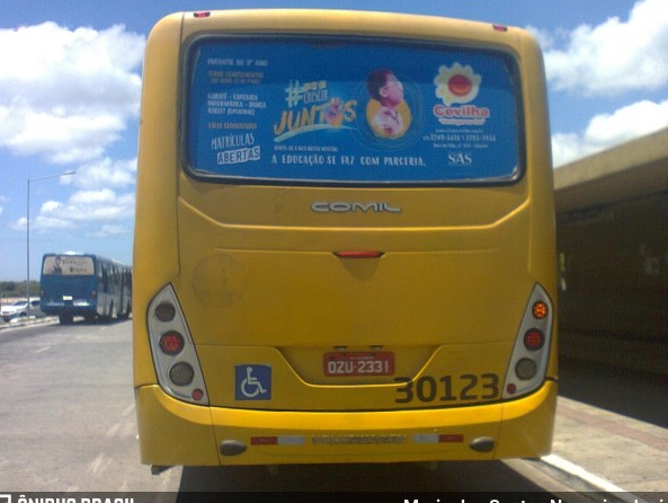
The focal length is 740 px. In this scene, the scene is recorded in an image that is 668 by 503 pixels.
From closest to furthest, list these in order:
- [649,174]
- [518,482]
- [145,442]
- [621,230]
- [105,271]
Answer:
[145,442]
[518,482]
[649,174]
[621,230]
[105,271]

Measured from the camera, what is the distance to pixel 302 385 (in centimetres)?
439

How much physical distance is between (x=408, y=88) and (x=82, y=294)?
83.6ft

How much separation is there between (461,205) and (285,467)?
350 cm

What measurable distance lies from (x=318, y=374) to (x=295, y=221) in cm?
92

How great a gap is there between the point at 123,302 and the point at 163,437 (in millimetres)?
31212

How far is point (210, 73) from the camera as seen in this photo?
4.52 metres

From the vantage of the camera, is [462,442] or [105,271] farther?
[105,271]

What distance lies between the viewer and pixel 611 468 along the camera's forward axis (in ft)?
22.8

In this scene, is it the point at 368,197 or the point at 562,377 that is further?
the point at 562,377

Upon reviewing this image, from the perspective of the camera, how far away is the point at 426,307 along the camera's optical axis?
453 centimetres

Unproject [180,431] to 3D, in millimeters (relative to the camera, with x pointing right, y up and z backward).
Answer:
(-885, -1037, -4271)

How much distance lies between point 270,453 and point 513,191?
2203mm

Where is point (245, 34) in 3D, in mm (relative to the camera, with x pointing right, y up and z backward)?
(-548, 1335, -4575)

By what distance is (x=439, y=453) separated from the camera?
446cm

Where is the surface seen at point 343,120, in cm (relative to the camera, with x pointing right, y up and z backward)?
(6, 81, -459)

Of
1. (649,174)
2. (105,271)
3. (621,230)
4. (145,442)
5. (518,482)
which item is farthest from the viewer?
(105,271)

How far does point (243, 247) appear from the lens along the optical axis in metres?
4.37

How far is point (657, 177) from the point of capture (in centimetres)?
1165

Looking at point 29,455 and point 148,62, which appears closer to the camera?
point 148,62

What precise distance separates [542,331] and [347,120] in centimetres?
180

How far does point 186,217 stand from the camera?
436 cm

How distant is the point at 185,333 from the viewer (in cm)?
434
